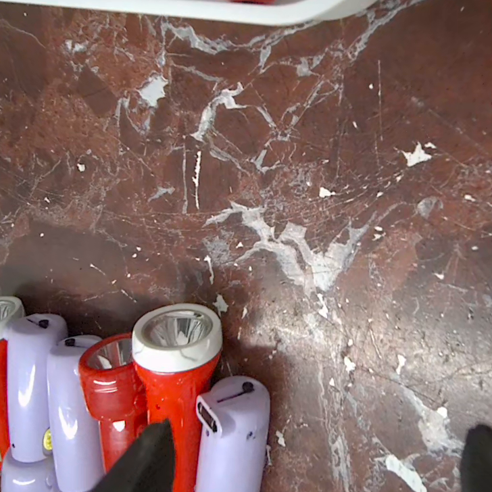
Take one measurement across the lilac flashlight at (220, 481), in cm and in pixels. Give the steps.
True size: about 3.5 cm
Opposite edges: (197, 479), (259, 485)
Size in the image = sqrt((259 - 197)^2 + (485 - 479)^2) = 62 px
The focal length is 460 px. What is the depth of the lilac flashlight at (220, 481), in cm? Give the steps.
Depth = focal length * true size / size in the image = 460 * 3.5 / 62 = 26.0 cm
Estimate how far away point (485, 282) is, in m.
0.212
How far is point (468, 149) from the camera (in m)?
0.207
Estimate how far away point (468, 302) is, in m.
0.216
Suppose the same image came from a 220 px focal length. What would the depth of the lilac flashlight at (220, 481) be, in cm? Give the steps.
Depth = focal length * true size / size in the image = 220 * 3.5 / 62 = 12.4 cm
